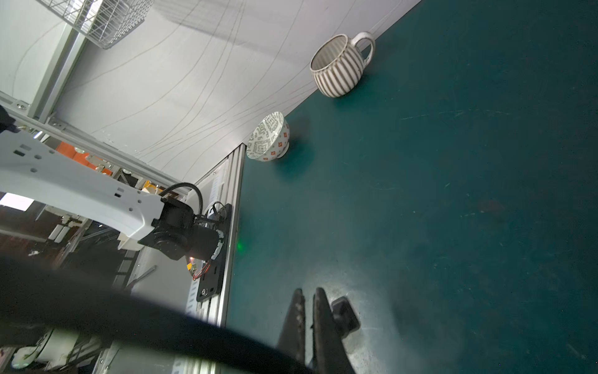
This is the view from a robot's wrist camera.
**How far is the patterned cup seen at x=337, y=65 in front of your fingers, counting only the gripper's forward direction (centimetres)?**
39.3

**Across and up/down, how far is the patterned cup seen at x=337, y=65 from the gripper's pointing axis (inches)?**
2.2 right, then 3.7 up

